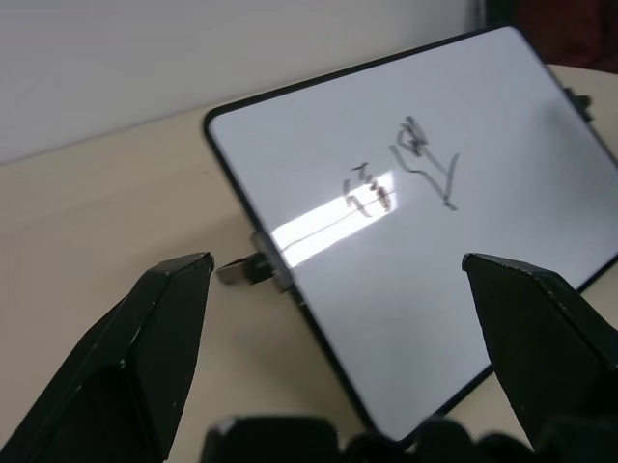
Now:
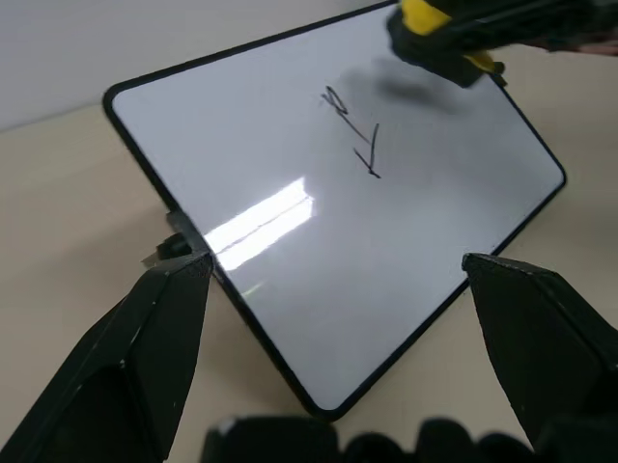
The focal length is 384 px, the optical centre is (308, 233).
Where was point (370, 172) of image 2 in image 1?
[445, 203]
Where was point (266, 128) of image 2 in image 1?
[347, 155]
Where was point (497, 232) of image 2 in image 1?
[574, 274]
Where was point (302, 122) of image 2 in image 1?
[382, 150]
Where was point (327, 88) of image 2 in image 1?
[408, 118]
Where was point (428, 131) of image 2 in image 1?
[506, 165]
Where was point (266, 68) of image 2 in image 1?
[351, 97]
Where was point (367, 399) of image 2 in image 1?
hidden
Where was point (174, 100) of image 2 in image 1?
[265, 125]
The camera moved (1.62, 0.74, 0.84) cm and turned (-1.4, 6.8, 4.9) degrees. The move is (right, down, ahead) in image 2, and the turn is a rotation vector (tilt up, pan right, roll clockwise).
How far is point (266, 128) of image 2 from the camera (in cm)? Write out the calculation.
Match in image 1: (347, 155)
Lens distortion: small
Corrected for the turn = (347, 155) rotated by (1.4, -6.8, -4.9) degrees = (294, 144)
Shift in x = 294 - 266 = 28 px
Pixels from centre = 294 - 308 = -14 px
Depth = (focal length * move right - pixels from centre * move ahead) / shift = (384 * 1.62 - (-14) * 0.84) / 28 = (622.08 - (-11.76)) / 28 = 633.84 / 28 = 22.6 cm
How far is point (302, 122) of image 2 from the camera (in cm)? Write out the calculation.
Match in image 1: (382, 150)
Lens distortion: small
Corrected for the turn = (382, 150) rotated by (1.4, -6.8, -4.9) degrees = (328, 137)
Shift in x = 328 - 302 = 26 px
Pixels from centre = 328 - 308 = 20 px
Depth = (focal length * move right - pixels from centre * move ahead) / shift = (384 * 1.62 - 20 * 0.84) / 26 = (622.08 - 16.8) / 26 = 605.28 / 26 = 23.3 cm
